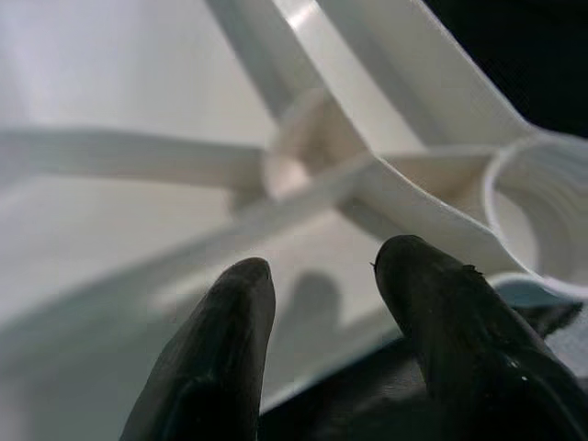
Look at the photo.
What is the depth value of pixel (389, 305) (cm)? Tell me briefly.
The distance from the camera to pixel (389, 305) is 9.9 cm.
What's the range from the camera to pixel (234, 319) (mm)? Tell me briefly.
The z-distance from the camera to pixel (234, 319) is 70 mm.
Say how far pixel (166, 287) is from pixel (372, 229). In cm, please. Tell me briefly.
A straight line from pixel (166, 287) to pixel (372, 229) would be 8.8 cm long.
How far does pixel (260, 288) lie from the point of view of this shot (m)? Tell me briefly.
Pixel (260, 288) lies at roughly 0.084 m from the camera.
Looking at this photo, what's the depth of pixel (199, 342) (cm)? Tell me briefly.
Pixel (199, 342) is at a depth of 6.4 cm.
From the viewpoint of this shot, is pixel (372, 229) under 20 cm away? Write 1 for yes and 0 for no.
1
